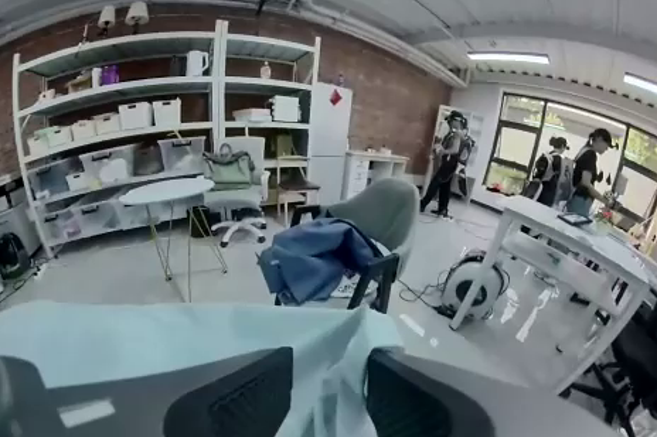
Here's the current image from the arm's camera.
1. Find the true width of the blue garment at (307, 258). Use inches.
Somewhere near 9.7 in.
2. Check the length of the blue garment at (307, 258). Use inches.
Probably 13.8 in.
